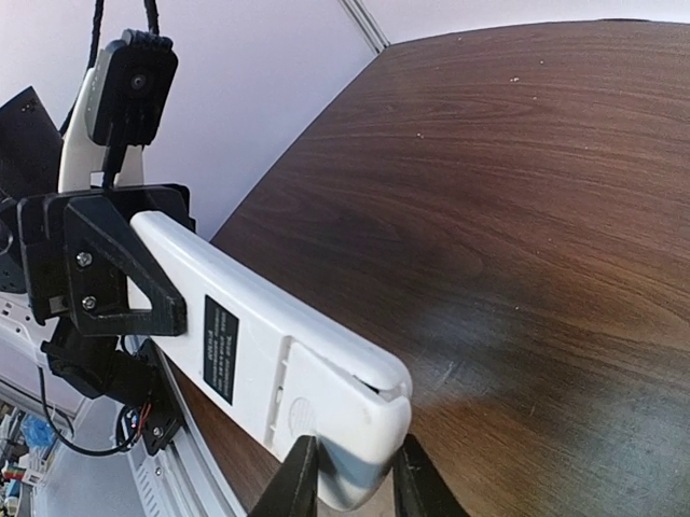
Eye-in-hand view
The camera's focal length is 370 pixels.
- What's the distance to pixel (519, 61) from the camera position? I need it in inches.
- Its depth is about 15.6 in.
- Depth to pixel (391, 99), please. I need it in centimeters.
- Around 51.2 cm.
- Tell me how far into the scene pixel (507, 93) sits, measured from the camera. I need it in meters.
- The camera is 0.371 m from pixel (507, 93).
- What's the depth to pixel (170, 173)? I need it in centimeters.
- That's 55.7 cm.
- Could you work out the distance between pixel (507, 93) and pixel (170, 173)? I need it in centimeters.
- They're about 52.3 cm apart.
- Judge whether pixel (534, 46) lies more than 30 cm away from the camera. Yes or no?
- Yes.
